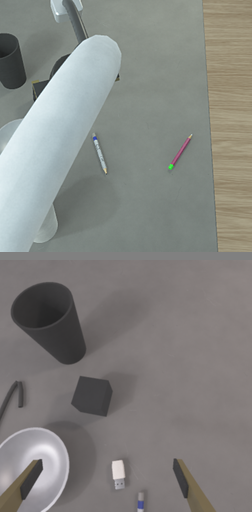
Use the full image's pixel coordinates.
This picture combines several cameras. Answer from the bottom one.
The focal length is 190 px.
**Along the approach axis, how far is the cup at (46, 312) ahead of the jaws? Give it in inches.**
Approximately 7.0 inches.

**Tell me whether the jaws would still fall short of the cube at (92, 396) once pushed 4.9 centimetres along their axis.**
yes

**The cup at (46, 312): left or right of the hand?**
Left.

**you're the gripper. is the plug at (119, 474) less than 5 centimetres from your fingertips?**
no

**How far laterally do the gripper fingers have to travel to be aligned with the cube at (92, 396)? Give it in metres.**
My estimate is 0.029 metres to the left.

